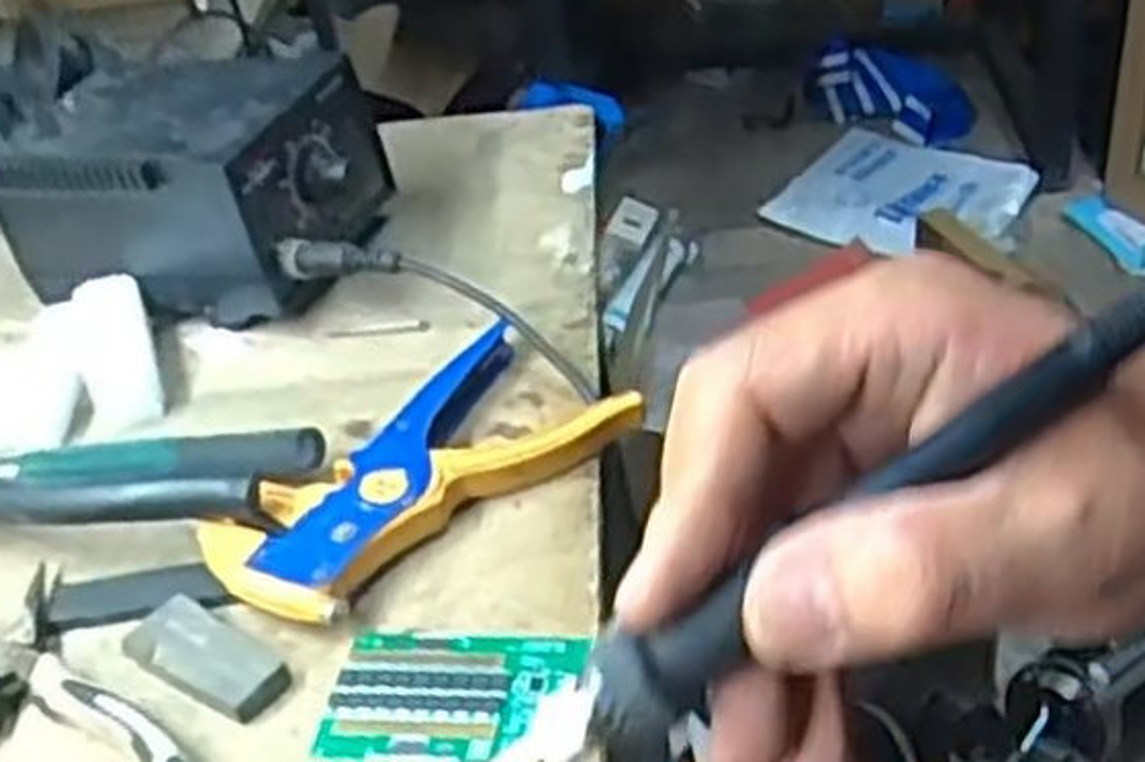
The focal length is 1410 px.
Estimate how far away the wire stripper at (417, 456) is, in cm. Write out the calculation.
Endpoints: (281, 620), (626, 392)
Actual span: about 16.5 cm
Span in pixels = sqrt((626 - 281)^2 + (620 - 392)^2) = 414 px
Distance from the camera = focal length * actual span / span in pixels = 1410 * 16.5 / 414 = 56.2 cm
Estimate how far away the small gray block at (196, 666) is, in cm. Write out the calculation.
Endpoints: (144, 618), (279, 698)
Actual span: about 5.5 cm
Span in pixels = sqrt((279 - 144)^2 + (698 - 618)^2) = 157 px
Distance from the camera = focal length * actual span / span in pixels = 1410 * 5.5 / 157 = 49.4 cm
